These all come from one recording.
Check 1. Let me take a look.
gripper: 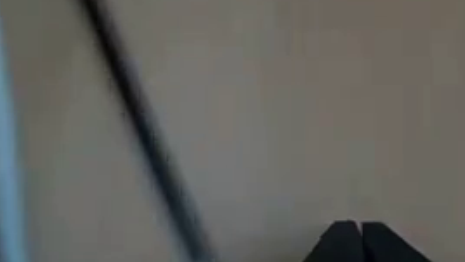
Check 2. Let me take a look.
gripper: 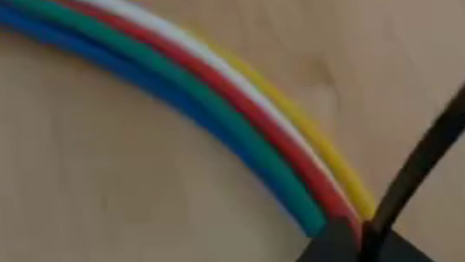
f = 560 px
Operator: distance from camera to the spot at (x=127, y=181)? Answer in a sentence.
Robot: Relative to the camera, the spot at (x=127, y=181) sits at a depth of 12.8cm.
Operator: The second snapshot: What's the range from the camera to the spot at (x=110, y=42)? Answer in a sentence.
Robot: Along the camera's viewing axis, the spot at (x=110, y=42) is 13.6cm out.
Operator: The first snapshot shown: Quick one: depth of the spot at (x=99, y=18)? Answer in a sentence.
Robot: The camera depth at the spot at (x=99, y=18) is 13.0cm.
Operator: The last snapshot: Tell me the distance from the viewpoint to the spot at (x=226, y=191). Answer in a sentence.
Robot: The spot at (x=226, y=191) has a depth from the camera of 12.4cm.
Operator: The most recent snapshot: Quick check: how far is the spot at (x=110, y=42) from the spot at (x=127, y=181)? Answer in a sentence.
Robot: From the spot at (x=110, y=42) to the spot at (x=127, y=181) it is 3.3cm.
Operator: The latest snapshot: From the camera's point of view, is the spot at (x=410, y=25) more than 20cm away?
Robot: Nope
